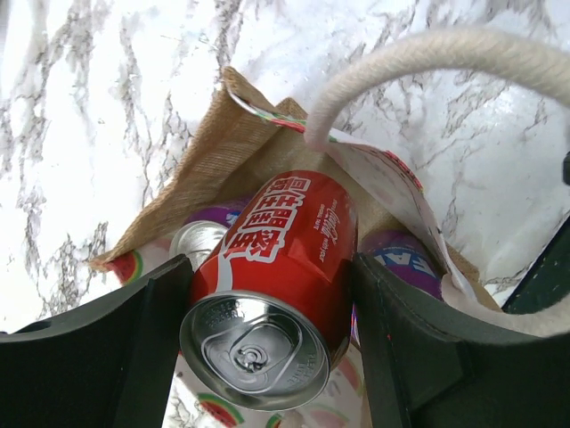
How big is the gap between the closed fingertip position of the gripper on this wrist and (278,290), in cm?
4.1

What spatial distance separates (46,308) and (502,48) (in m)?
0.503

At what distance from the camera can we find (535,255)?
0.284 m

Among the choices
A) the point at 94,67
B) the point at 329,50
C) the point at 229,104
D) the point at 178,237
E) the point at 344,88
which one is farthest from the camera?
the point at 94,67

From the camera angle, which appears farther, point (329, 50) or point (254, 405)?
point (329, 50)

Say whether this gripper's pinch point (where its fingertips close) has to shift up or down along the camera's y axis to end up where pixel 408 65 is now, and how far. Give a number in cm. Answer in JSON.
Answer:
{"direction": "up", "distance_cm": 5.9}

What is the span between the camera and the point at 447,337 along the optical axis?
2.49 inches

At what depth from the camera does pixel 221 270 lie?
0.116m

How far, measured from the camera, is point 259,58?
0.996ft

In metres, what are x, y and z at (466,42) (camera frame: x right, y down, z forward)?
(0.042, -0.041, 0.081)

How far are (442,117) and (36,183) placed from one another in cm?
42.1

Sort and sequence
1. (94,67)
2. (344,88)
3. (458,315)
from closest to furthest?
(458,315), (344,88), (94,67)

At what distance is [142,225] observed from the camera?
0.201m

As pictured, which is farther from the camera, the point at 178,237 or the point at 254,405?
the point at 178,237

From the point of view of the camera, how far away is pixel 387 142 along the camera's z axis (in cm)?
29.3

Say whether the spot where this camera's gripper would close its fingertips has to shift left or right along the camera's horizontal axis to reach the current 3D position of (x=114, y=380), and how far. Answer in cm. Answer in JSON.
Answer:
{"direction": "left", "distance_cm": 3.2}

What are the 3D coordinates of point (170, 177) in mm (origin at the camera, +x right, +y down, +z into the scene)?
(-117, -40, 346)

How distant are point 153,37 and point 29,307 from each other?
0.353 m

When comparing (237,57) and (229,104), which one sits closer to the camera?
(229,104)

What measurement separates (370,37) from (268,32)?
0.282ft

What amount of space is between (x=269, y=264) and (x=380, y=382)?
48 millimetres

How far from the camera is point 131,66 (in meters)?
0.333

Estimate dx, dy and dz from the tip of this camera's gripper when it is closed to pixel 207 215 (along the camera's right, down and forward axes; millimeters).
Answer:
(-44, -21, 71)

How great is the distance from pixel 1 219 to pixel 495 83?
0.529 m

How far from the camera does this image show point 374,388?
0.103 metres

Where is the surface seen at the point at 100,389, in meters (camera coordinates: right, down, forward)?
(-0.039, 0.035, 0.071)

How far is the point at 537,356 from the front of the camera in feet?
0.136
